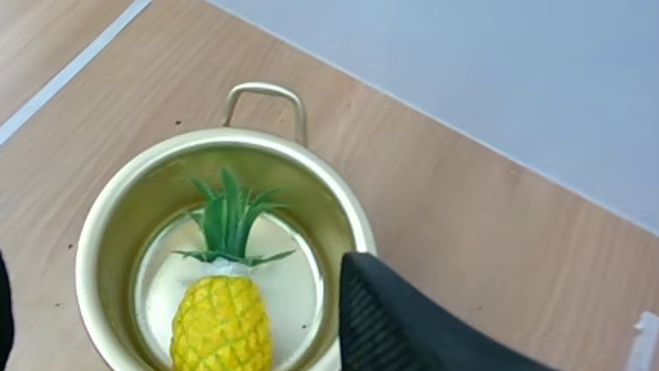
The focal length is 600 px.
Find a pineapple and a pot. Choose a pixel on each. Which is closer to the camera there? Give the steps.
Pineapple: pixel (222, 331), depth: about 31.6 cm
Pot: pixel (131, 278), depth: about 37.7 cm
Compare the depths: 31.6 < 37.7
Closer: pineapple
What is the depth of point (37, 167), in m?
0.443
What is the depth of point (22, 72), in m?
0.493
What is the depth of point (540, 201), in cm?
42.6
